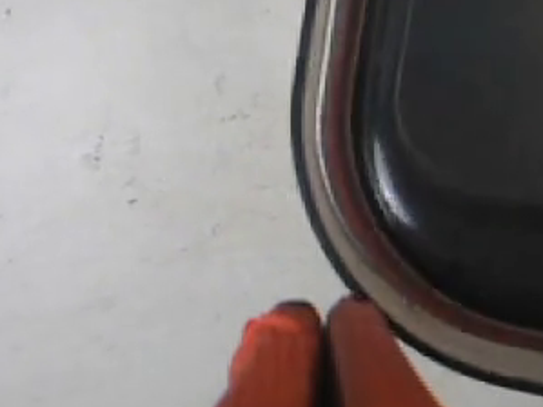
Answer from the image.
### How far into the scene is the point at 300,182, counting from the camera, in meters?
Approximately 0.230 m.

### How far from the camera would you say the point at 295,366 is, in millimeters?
It's roughly 98 mm from the lens.

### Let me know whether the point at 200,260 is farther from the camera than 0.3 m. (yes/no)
no

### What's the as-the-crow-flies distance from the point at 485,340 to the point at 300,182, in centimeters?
About 6.0 cm, straight-line.

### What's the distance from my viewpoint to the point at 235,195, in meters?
It's 0.234 m away.

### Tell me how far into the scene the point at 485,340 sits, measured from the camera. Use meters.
The camera is 0.219 m from the point at 485,340.

